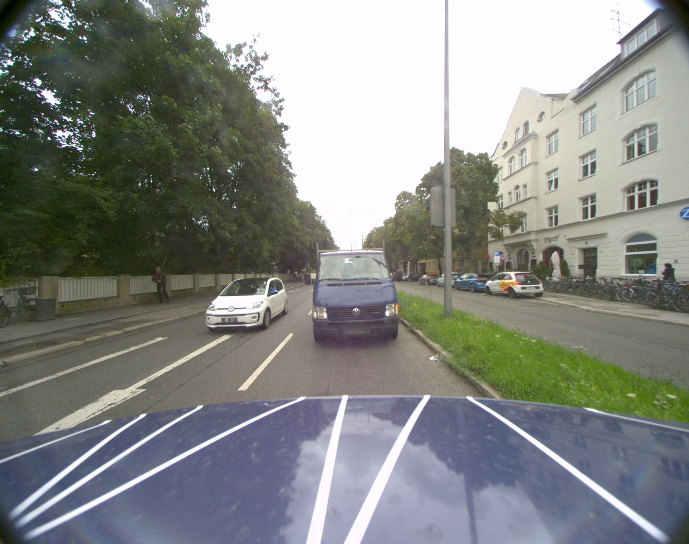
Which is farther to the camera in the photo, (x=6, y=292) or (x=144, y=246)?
(x=144, y=246)

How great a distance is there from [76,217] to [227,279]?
13.2 meters

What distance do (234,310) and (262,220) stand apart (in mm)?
13162

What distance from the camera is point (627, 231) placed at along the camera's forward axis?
1684 centimetres

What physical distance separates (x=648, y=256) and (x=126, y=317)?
1277 inches

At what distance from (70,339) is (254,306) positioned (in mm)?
5188

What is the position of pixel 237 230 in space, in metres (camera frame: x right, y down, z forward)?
(-7.36, -3.00, 16.40)

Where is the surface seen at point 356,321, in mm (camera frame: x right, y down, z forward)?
(207, 915, 4739)

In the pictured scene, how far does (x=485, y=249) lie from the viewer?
142 ft

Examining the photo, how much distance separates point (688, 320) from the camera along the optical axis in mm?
7770

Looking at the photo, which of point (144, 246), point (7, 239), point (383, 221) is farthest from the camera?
point (383, 221)

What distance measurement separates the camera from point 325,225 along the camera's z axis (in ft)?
146

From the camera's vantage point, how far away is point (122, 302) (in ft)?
36.8

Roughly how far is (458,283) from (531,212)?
12.3 meters

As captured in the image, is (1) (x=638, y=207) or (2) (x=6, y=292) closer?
(2) (x=6, y=292)

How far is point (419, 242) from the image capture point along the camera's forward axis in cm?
3610

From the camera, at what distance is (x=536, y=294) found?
1360 centimetres

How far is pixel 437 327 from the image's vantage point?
589cm

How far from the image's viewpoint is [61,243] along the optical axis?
8.58 meters

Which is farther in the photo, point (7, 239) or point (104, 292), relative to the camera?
point (104, 292)

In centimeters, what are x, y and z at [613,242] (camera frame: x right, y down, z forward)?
(1963, -232, 1772)

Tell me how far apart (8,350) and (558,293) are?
23.8 meters

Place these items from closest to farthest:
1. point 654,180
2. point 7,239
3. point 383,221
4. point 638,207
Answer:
point 7,239, point 654,180, point 638,207, point 383,221
